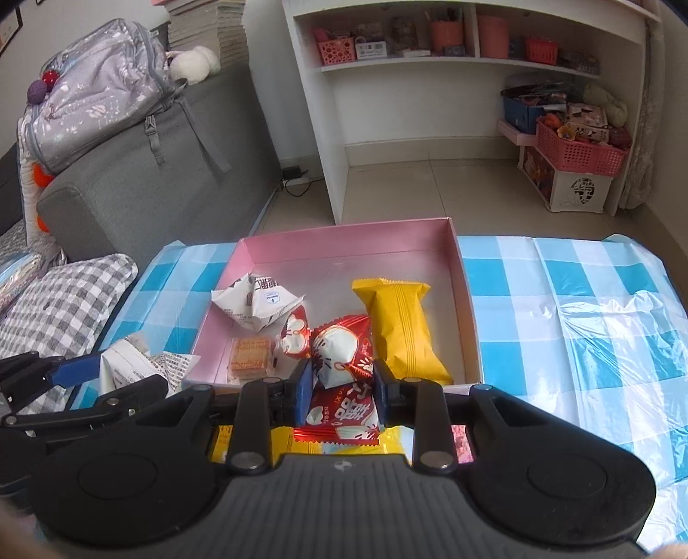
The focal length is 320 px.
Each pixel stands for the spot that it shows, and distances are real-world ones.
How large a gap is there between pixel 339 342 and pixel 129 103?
0.583 m

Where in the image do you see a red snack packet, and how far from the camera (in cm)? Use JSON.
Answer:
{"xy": [344, 409], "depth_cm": 12.6}

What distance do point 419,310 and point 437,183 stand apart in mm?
913

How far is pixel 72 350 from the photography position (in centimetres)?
30.9

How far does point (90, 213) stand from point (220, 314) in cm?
31.2

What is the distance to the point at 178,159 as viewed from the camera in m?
0.571

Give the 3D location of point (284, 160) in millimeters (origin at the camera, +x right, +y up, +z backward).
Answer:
(-217, 508, -1149)

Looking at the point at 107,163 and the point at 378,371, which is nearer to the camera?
the point at 378,371

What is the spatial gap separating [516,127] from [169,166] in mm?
1075

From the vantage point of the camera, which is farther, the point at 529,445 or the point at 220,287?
the point at 220,287

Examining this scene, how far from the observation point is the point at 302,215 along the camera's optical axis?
40.06 inches

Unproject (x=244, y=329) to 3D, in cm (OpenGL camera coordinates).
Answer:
(-10.2, -3.9, -33.0)

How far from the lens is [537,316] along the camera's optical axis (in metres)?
0.272

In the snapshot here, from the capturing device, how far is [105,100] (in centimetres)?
37.8

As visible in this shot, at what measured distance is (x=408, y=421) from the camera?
0.095 metres

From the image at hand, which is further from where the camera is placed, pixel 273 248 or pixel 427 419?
pixel 273 248

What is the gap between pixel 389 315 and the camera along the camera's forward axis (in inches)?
9.89

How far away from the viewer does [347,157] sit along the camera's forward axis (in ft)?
3.849
